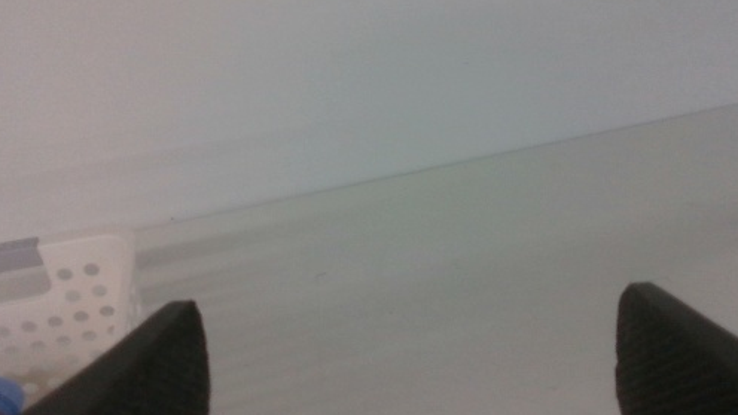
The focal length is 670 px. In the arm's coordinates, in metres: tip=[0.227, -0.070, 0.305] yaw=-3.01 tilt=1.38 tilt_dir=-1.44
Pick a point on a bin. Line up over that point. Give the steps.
Bin: pixel (57, 302)
Going straight down, the gripper lands: below the image
Offset right in the image ~ -0.219 m
Offset up in the image ~ 0.226 m
Image right, in the arm's axes = (cos(yaw), sin(yaw)) = (cos(-3.01), sin(-3.01)) = (-0.991, -0.131)
Image up, in the arm's axes = (-sin(yaw), cos(yaw)) = (0.131, -0.991)
Move = offset right * image right + offset up * image up = -0.219 * (-0.991, -0.131) + 0.226 * (0.131, -0.991) = (0.247, -0.195) m
New position = tip + move = (0.227, -0.070) + (0.247, -0.195) = (0.474, -0.265) m
Length of the move = sqrt(0.247**2 + (-0.195)**2) = 0.315 m
Already lined up (within 0.02 m)? 0.315 >= 0.02, so no
